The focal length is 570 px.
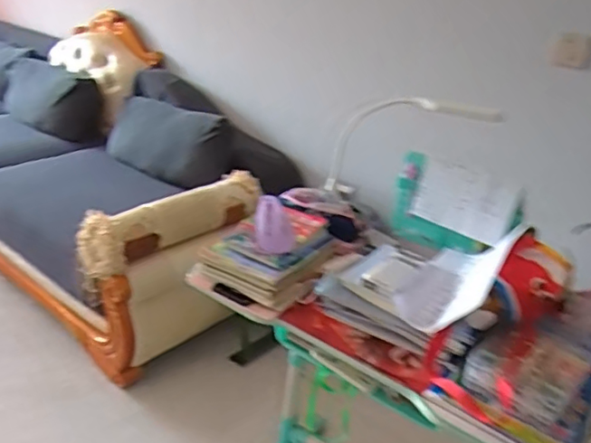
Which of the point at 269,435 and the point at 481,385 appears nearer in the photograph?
the point at 481,385

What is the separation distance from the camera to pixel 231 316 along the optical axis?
1927 millimetres

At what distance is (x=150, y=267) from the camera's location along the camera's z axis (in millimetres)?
1679

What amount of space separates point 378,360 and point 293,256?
0.276 m

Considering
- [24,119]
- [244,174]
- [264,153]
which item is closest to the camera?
[244,174]

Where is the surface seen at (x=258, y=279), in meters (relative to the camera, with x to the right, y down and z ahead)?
(-0.072, 0.114, 1.106)

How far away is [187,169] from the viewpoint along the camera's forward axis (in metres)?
2.125

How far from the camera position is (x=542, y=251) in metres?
1.015

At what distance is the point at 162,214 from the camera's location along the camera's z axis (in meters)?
1.726

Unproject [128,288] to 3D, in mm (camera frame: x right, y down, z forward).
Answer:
(-463, 188, 1583)

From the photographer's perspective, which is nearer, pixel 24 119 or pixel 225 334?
pixel 225 334

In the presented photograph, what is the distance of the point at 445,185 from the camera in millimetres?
1214

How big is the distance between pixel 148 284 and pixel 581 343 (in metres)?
1.158

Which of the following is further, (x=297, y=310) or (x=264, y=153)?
(x=264, y=153)

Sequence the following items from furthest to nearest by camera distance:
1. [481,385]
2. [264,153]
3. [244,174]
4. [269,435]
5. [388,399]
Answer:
1. [264,153]
2. [244,174]
3. [269,435]
4. [388,399]
5. [481,385]

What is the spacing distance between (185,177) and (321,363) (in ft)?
3.967

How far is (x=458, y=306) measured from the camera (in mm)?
958

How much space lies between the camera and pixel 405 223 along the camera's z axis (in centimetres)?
129.4

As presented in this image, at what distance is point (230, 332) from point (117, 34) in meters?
1.595

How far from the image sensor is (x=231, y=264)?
113.5 centimetres

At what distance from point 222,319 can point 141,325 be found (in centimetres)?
30.3

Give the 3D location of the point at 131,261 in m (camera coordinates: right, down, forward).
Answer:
(-0.464, 0.114, 1.611)

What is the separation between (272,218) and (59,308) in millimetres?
993
